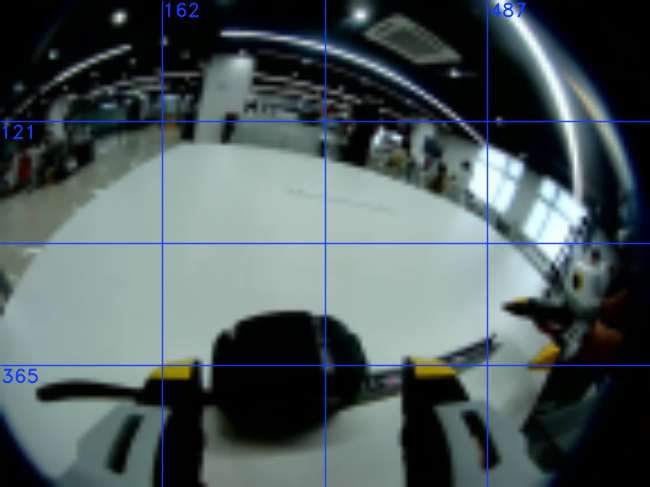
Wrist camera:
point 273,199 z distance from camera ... 398mm
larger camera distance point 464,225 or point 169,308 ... point 464,225
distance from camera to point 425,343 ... 202mm
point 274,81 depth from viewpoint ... 4581mm
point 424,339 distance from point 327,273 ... 140mm
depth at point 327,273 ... 260mm
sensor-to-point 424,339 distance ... 207mm
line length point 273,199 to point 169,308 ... 290mm
